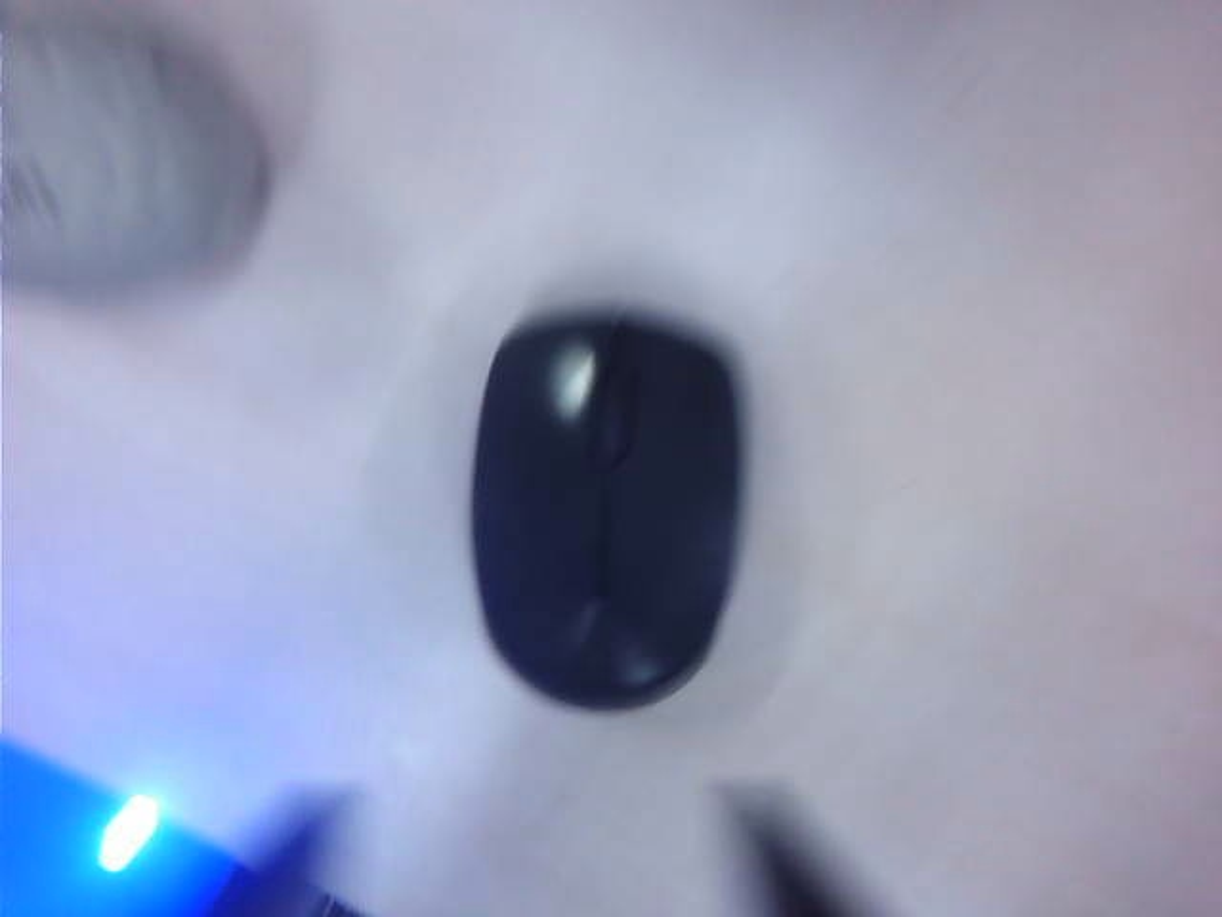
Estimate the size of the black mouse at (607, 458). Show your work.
True size ~ 9.4 cm
Edges: (594, 707), (616, 314)
Size in pixels = sqrt((616 - 594)**2 + (707 - 314)**2) = 394 px
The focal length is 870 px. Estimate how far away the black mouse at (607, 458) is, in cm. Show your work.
Depth = focal length * true size / size in pixels = 870 * 9.4 / 394 = 20.8 cm
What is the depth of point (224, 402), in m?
0.226
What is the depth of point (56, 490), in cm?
23.1
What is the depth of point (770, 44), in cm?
21.0
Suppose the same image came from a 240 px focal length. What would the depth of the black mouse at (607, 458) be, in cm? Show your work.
Depth = focal length * true size / size in pixels = 240 * 9.4 / 394 = 5.7 cm
